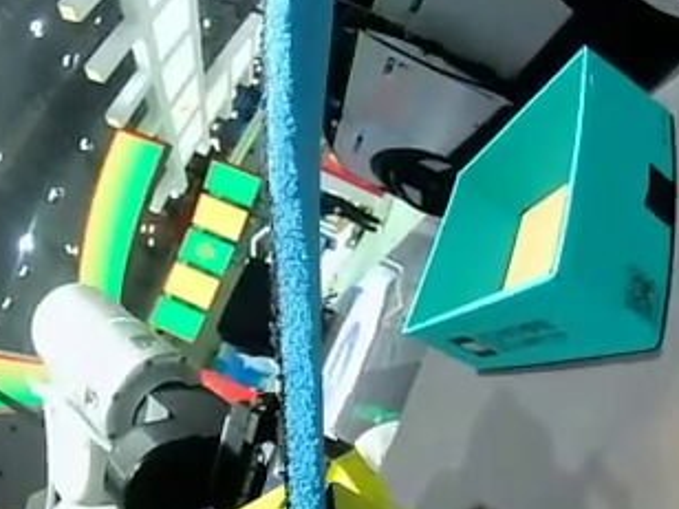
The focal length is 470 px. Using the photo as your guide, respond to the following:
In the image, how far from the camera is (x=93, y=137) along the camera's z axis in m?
6.596

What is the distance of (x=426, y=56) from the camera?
2315 mm

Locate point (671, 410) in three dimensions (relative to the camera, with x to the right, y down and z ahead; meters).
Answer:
(0.275, 0.116, 0.297)

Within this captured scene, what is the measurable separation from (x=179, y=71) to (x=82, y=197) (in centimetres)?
272.6

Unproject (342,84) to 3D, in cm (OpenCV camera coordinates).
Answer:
(3.1, -111.6, 293.2)

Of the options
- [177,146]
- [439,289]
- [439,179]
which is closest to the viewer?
[439,289]

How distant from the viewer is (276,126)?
0.070 m

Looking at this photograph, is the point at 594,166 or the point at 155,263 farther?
the point at 155,263

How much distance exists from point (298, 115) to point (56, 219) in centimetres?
776.8

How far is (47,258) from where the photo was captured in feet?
21.365

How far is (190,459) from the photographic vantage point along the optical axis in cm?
25.4

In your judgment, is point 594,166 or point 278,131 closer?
point 278,131

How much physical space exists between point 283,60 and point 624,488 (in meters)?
0.405

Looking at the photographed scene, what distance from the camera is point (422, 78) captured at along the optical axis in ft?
8.272

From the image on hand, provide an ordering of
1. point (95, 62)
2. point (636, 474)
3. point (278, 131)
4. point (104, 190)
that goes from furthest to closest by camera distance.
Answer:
point (104, 190) → point (95, 62) → point (636, 474) → point (278, 131)

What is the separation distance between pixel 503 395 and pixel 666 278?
0.951 ft

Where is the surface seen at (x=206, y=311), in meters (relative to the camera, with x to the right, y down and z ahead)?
(-2.072, 0.864, 7.033)

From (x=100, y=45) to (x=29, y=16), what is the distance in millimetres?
1453

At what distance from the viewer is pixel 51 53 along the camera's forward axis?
5.068 metres

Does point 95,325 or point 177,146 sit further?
point 177,146

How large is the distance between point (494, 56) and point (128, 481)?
234.8 centimetres

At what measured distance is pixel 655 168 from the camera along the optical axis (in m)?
0.406

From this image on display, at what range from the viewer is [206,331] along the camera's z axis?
274.92 inches
